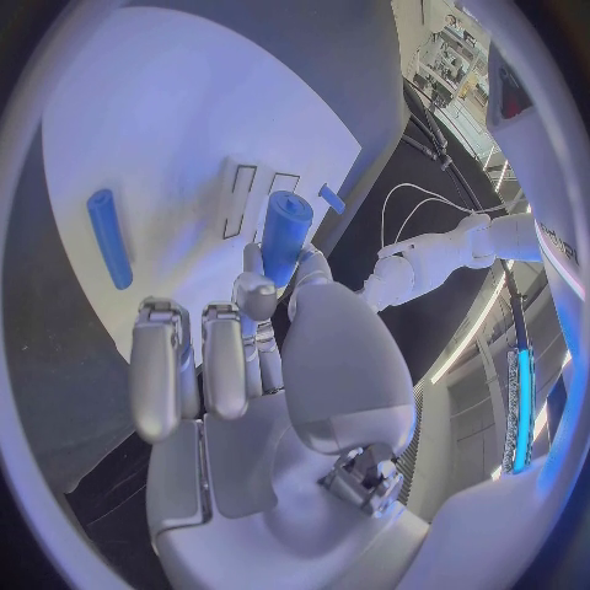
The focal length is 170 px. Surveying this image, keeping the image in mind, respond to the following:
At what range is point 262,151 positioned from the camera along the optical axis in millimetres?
119

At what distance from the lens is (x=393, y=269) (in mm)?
301

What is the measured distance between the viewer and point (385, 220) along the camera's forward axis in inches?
25.23

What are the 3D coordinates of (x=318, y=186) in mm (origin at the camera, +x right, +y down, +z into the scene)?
(47, -135, 235)

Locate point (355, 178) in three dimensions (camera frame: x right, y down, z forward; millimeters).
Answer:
(166, -229, 354)

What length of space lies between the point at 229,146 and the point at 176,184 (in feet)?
0.14

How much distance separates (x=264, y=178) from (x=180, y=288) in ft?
0.38

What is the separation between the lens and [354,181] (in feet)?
1.17

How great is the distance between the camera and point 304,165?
173 mm

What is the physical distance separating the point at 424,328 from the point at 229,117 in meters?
1.27

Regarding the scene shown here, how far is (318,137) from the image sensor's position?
0.508ft

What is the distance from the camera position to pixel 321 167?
0.670 feet

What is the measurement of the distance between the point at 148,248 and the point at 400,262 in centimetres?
39.5

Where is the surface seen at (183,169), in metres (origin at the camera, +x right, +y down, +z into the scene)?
(-0.066, -0.062, 0.079)

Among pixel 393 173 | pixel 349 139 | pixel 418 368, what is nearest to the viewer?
pixel 349 139

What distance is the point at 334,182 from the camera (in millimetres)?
270

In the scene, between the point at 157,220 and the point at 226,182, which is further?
the point at 226,182

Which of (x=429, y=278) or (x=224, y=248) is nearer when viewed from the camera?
(x=224, y=248)

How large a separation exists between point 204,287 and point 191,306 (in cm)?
2.6

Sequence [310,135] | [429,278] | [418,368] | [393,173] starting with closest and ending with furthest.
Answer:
1. [310,135]
2. [429,278]
3. [393,173]
4. [418,368]

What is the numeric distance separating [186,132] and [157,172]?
2.5 centimetres

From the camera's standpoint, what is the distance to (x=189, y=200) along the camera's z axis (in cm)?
9.8
